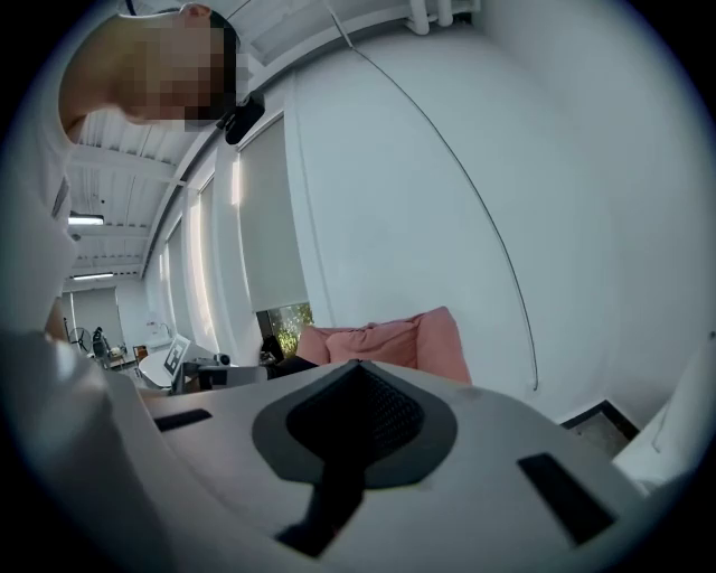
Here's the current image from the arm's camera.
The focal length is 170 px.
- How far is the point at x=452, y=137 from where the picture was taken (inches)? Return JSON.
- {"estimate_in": 20.1}
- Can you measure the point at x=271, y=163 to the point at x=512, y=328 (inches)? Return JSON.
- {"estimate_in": 69.7}
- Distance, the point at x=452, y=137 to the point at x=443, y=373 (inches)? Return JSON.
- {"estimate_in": 34.0}
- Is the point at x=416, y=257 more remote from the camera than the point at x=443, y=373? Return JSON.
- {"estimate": true}
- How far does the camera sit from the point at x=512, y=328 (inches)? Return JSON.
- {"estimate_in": 19.3}
